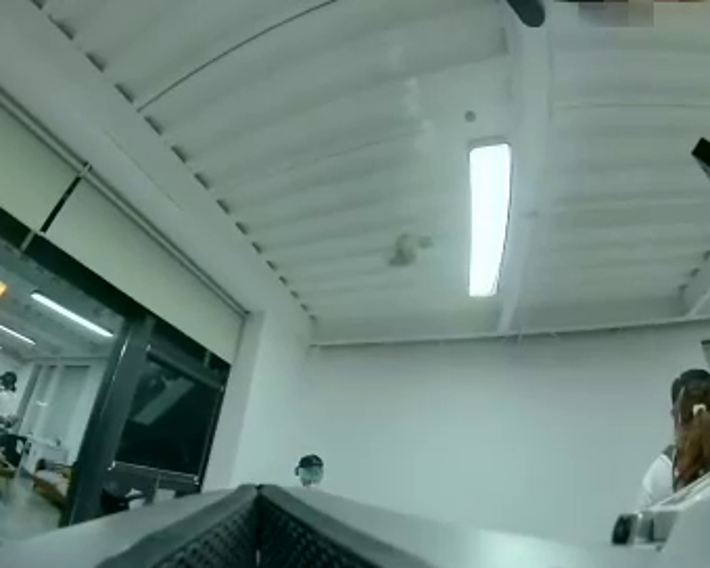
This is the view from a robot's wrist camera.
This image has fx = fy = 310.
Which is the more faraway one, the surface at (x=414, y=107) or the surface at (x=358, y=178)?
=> the surface at (x=358, y=178)
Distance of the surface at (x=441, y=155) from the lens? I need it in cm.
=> 168 cm
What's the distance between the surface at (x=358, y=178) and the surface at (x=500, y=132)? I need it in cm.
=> 77 cm
